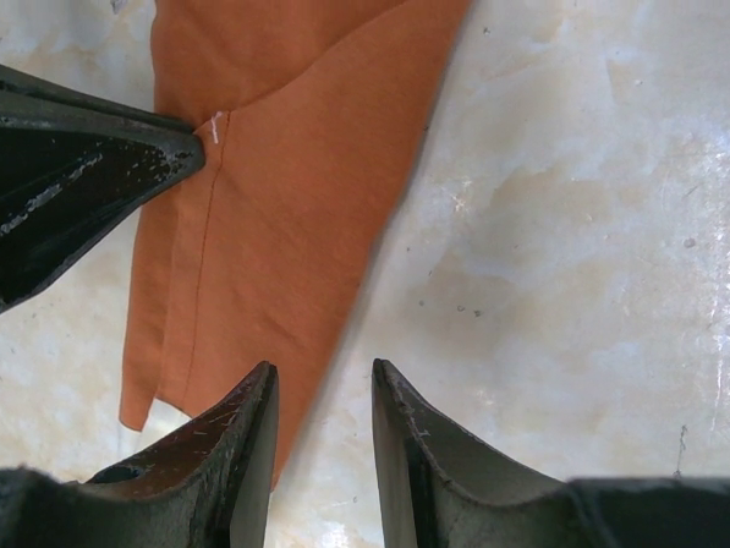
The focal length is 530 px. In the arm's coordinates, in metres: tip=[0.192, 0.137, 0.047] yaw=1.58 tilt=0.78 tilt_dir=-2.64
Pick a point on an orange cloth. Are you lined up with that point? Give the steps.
Orange cloth: at (301, 78)
Going straight down, the gripper lands at: (373, 337)
Gap right in the picture ≈ -0.023 m
Gap up in the picture ≈ 0.084 m
Picture right, in the arm's axes = (cos(yaw), sin(yaw)) = (cos(1.58), sin(1.58)) = (-0.009, 1.000)
Picture up, in the arm's axes = (-sin(yaw), cos(yaw)) = (-1.000, -0.009)
Move = gap right · picture right + gap up · picture up = -0.023 · (-0.009, 1.000) + 0.084 · (-1.000, -0.009) = (-0.084, -0.024) m
Goal = tip + move = (0.192, 0.137) + (-0.084, -0.024) = (0.108, 0.113) m
Distance to move = √((-0.084)² + (-0.024)²) = 0.087 m
Lined up (within 0.02 m)? 0.087 ≥ 0.02, so no
